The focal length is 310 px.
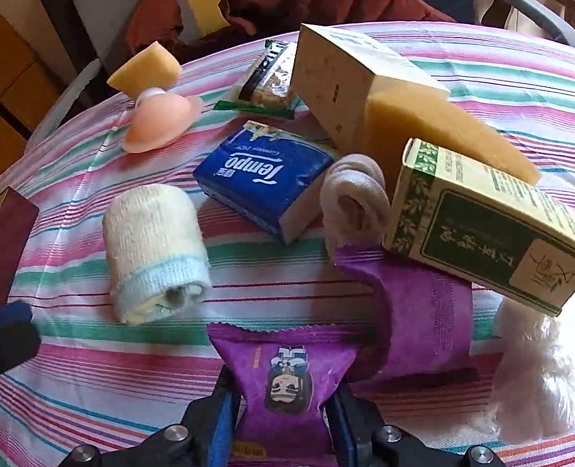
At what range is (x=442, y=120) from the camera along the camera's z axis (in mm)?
105

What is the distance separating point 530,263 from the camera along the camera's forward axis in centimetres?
7.6

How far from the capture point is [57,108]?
672mm

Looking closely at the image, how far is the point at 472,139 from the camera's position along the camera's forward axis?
0.321 feet

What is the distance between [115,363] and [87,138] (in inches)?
12.66

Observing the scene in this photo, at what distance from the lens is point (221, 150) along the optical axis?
0.596 ft

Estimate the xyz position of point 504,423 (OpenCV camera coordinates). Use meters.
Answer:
(0.092, 0.072, 0.088)

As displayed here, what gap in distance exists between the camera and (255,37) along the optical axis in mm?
483

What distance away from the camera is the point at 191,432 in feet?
0.23

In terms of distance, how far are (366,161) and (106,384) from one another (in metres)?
0.18

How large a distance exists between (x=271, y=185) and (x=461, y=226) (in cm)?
9.3

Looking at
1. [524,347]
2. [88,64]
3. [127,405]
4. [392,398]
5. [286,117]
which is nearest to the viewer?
[524,347]

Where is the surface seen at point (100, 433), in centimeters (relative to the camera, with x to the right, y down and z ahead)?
(-10.7, 10.7, 12.6)

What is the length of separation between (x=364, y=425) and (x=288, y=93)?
21.2 cm

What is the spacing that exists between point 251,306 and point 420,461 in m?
0.11

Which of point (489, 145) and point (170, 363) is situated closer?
point (489, 145)

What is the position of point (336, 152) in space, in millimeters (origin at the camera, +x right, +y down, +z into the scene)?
(26, -43, 161)

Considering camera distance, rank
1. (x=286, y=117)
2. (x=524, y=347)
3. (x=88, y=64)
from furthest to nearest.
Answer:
(x=88, y=64) > (x=286, y=117) > (x=524, y=347)

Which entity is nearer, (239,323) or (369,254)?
(369,254)

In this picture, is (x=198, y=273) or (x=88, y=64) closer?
(x=198, y=273)

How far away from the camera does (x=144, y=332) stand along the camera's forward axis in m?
0.15

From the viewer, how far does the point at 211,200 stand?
19.6cm

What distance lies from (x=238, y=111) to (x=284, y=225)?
144mm
